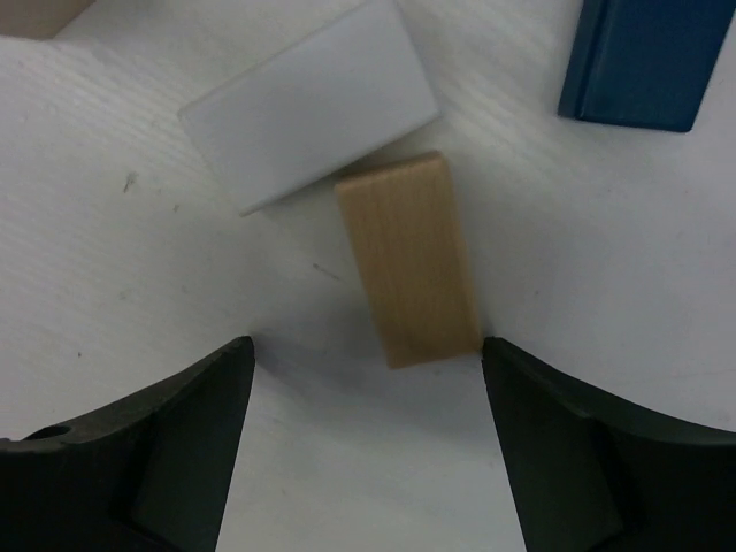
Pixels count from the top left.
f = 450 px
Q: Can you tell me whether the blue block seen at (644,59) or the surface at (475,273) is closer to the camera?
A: blue block seen at (644,59)
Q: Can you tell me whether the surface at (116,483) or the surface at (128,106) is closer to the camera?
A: surface at (116,483)
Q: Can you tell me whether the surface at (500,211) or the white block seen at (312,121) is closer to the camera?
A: white block seen at (312,121)
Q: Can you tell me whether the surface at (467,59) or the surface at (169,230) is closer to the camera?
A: surface at (467,59)
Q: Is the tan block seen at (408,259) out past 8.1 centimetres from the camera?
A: Yes
